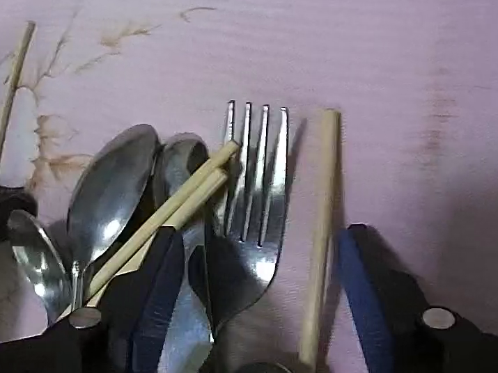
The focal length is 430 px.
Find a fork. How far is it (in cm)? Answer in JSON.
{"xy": [249, 225], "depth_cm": 12.8}
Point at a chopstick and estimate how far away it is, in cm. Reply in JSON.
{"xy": [330, 118], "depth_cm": 12.9}
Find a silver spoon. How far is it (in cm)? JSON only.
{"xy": [109, 191], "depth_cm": 14.8}
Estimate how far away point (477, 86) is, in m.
0.113
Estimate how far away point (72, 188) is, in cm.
16.9
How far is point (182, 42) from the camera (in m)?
0.164
